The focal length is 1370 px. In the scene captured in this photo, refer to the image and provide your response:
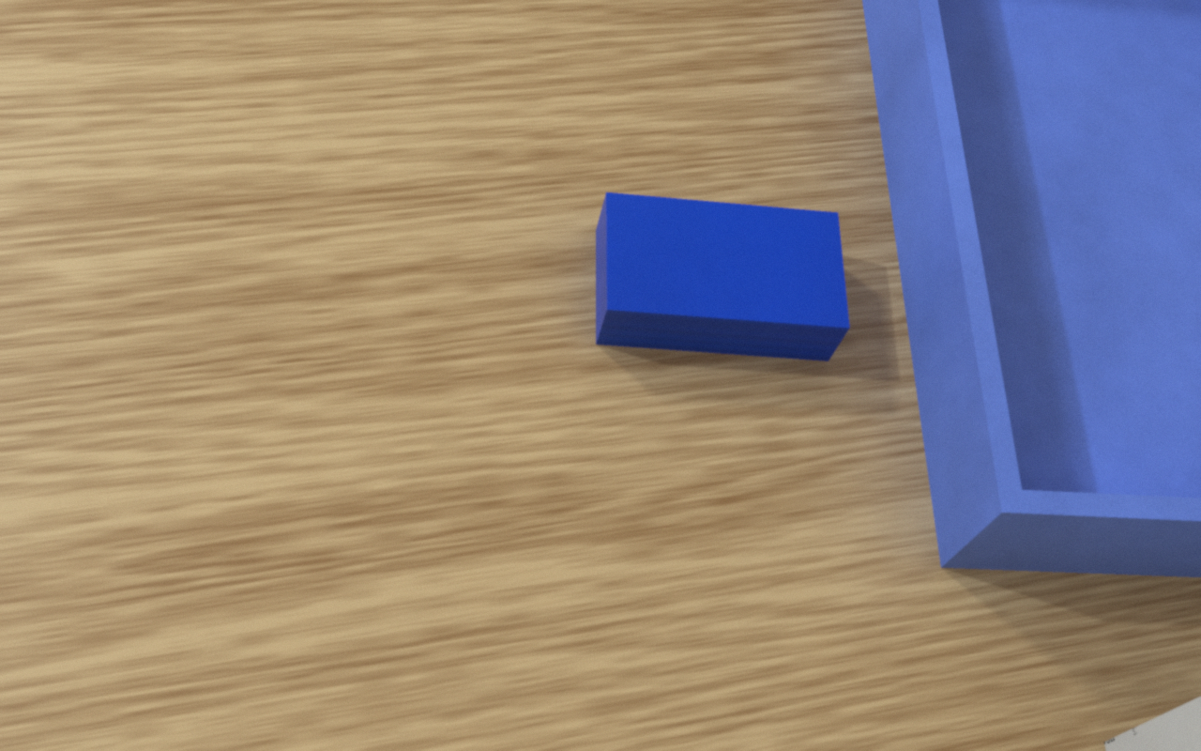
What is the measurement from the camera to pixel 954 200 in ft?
1.355

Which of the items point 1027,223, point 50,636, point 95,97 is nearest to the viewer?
point 50,636

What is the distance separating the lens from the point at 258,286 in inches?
16.25

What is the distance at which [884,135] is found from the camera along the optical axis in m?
0.474

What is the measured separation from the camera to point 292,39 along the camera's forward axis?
1.501 ft

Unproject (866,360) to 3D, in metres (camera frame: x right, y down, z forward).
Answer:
(0.084, -0.005, 0.434)

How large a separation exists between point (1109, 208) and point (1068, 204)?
1.5cm

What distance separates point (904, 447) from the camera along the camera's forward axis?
0.422m

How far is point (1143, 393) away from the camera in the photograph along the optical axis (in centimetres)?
44.1

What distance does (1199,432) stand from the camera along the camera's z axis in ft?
1.435

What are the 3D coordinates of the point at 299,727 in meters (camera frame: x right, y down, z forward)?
(-0.078, 0.091, 0.355)

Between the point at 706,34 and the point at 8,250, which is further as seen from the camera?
the point at 706,34

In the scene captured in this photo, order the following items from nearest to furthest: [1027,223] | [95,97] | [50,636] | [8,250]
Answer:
[50,636] < [8,250] < [95,97] < [1027,223]

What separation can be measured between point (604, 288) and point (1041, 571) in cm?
15.5

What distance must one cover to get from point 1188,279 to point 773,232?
152 millimetres

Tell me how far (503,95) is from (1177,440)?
246 mm

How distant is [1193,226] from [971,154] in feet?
0.267

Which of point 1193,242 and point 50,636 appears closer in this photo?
point 50,636

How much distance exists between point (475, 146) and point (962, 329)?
16.6 cm

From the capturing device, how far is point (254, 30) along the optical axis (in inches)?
17.99

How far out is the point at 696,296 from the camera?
41.0cm

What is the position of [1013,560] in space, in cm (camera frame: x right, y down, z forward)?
(12.1, 5.4, 40.0)
